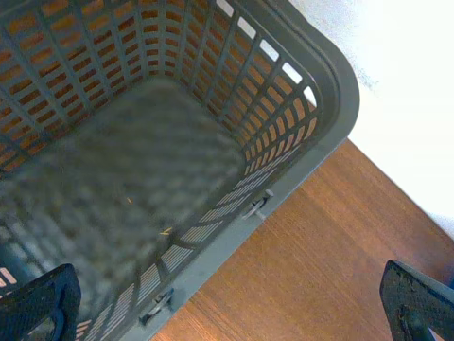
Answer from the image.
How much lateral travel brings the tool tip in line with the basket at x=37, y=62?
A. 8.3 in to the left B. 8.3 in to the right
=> A
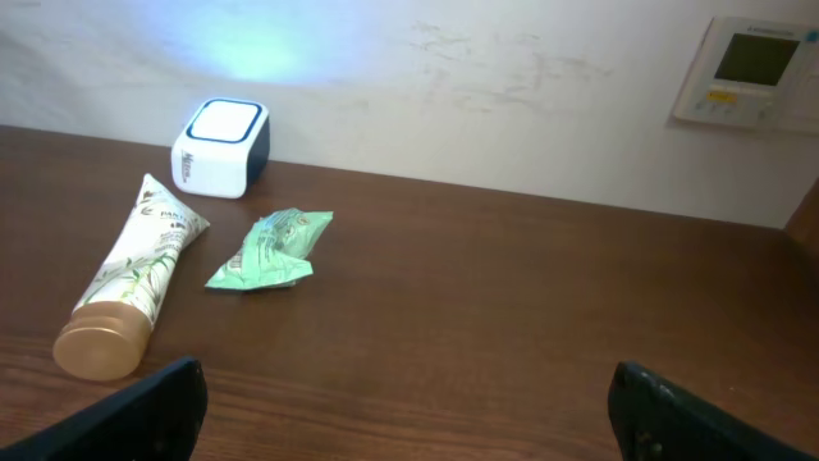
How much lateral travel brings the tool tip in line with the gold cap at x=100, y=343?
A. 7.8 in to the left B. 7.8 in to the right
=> A
